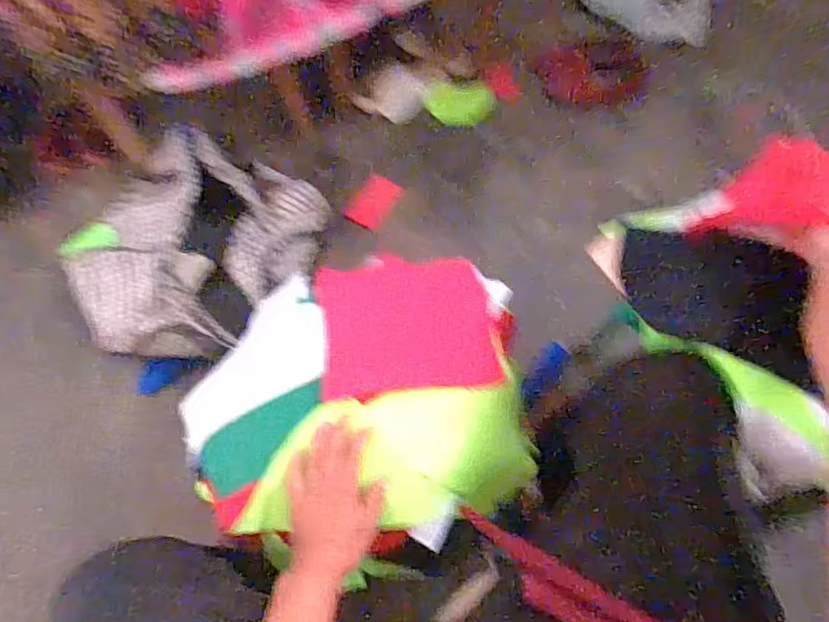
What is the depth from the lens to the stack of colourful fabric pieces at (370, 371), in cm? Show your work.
Opposite edges: (179, 411), (521, 411)
Actual span parallel to the image plane ≈ 41.1 cm
Apparent span = 521 - 179 = 342 px
Focal length ≈ 530 px
Distance = focal length * actual span / apparent span = 530 * 41.1 / 342 = 63.7 cm
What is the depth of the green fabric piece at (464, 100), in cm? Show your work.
Opposite edges: (422, 103), (497, 102)
Actual span parallel to the image plane ≈ 18.3 cm
Apparent span = sqrt((497 - 422)^2 + (103 - 102)^2) = 75 px
Distance = focal length * actual span / apparent span = 530 * 18.3 / 75 = 129.3 cm
